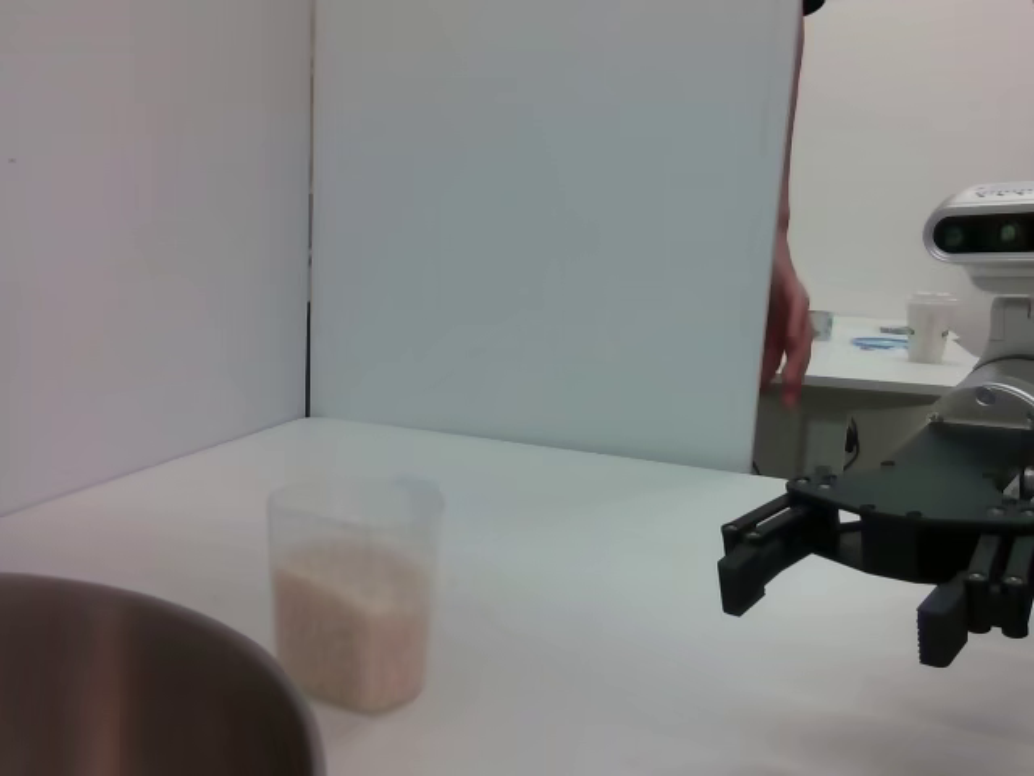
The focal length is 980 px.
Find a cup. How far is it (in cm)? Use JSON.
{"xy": [353, 542], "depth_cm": 36.5}
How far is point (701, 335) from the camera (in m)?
0.782
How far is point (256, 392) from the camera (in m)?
0.827
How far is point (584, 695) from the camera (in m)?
0.406
